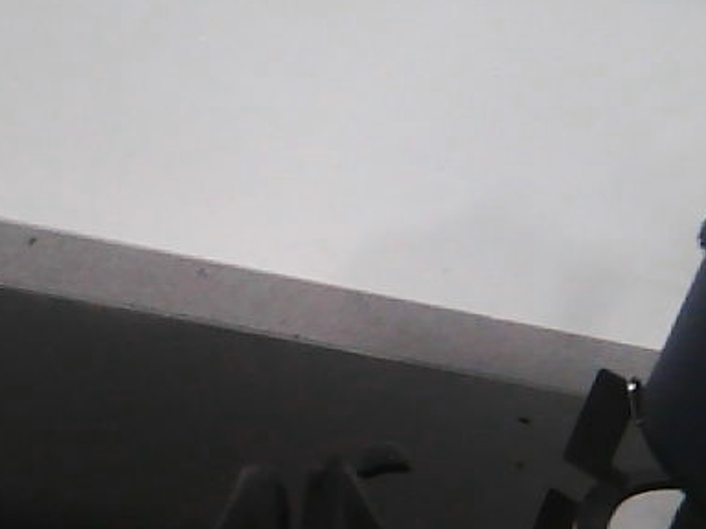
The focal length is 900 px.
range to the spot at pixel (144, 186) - 53.6 cm
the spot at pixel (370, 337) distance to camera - 52.0 cm
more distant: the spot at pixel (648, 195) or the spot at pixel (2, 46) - the spot at pixel (648, 195)
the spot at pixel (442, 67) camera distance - 52.9 cm
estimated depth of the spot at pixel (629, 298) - 60.6 cm
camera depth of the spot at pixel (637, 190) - 57.6 cm
